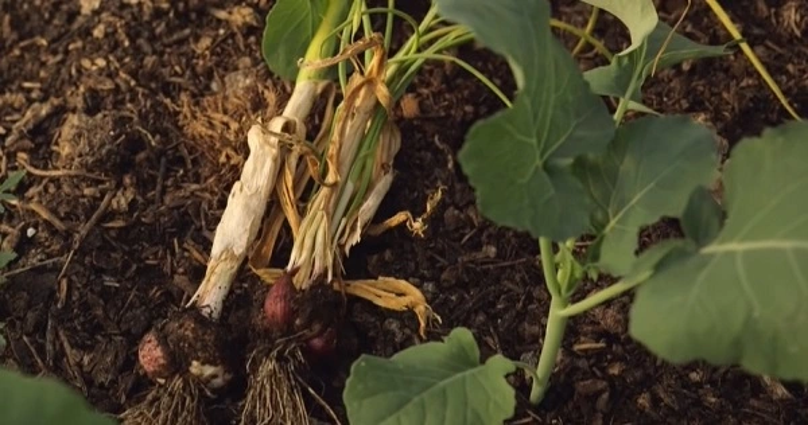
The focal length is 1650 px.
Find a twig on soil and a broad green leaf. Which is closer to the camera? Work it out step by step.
Twig on soil: at (57, 172), depth ≈ 118.7 cm
Broad green leaf: at (644, 182), depth ≈ 91.7 cm
Depths: 91.7 < 118.7
Closer: broad green leaf
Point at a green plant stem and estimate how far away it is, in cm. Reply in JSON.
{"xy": [551, 326], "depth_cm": 99.1}
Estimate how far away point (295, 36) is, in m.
1.16
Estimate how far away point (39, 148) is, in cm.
121.6
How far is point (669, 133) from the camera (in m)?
0.92
